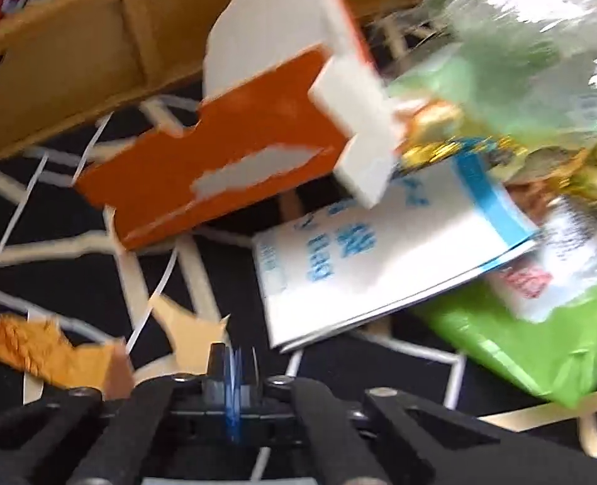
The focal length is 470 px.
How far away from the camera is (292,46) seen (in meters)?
0.243

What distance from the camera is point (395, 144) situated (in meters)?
0.176

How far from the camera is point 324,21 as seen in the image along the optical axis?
9.24 inches

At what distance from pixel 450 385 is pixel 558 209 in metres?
0.104

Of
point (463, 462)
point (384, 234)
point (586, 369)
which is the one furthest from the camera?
point (384, 234)

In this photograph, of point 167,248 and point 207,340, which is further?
point 167,248

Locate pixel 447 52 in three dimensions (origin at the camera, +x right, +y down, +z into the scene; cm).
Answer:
(8.2, -10.0, 22.8)

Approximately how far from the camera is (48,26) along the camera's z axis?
0.739 feet

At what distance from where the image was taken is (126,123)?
269 millimetres

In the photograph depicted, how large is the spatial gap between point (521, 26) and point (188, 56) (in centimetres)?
21.0

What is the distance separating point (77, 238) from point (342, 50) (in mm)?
172

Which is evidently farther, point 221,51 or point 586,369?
point 221,51

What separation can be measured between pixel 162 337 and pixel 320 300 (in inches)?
2.76

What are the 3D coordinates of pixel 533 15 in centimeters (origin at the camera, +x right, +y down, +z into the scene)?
(11.8, -10.9, 18.9)

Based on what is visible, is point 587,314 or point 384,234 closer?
point 587,314

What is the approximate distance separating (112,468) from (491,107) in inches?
8.61

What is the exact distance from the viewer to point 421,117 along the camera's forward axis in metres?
0.199

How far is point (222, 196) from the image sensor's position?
0.198 metres

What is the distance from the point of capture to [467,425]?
77mm

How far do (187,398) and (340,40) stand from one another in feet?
0.666

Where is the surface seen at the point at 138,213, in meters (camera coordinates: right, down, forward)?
(-0.072, -0.013, 0.203)

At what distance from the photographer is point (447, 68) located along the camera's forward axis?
218 mm

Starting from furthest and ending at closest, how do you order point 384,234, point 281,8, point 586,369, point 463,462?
point 281,8 → point 384,234 → point 586,369 → point 463,462
